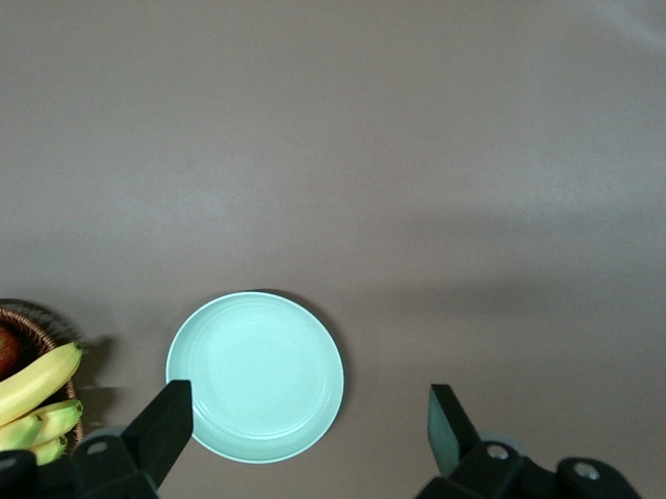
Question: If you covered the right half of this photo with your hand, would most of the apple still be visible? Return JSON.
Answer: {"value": "yes"}

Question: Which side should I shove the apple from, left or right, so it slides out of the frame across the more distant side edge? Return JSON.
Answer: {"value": "left"}

